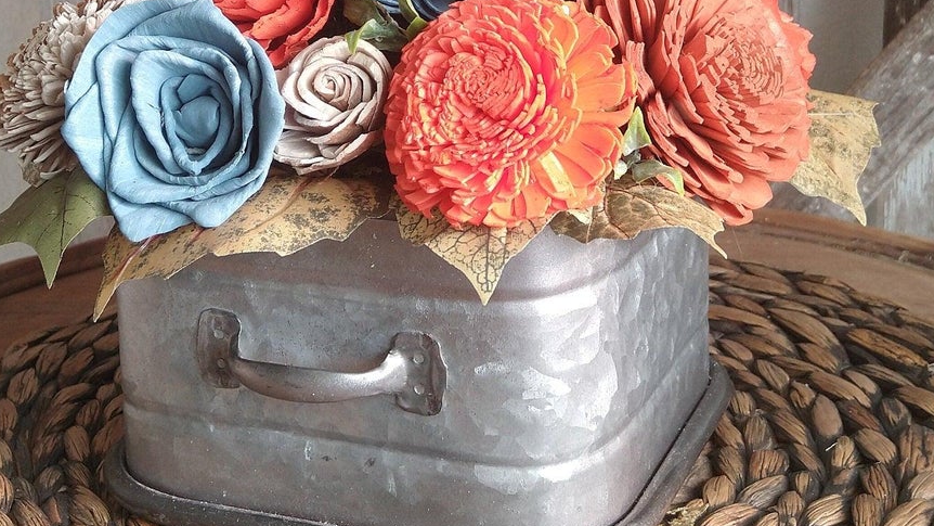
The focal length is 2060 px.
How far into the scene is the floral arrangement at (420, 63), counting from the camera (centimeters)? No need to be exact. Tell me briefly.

In this image, the depth of the floral arrangement at (420, 63) is roughly 55 centimeters.

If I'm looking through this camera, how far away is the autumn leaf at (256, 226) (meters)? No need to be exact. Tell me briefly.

The estimated depth of the autumn leaf at (256, 226) from the camera is 0.56 meters.

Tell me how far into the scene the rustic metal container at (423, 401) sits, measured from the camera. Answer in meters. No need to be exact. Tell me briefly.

In this image, the depth of the rustic metal container at (423, 401) is roughly 0.58 meters.

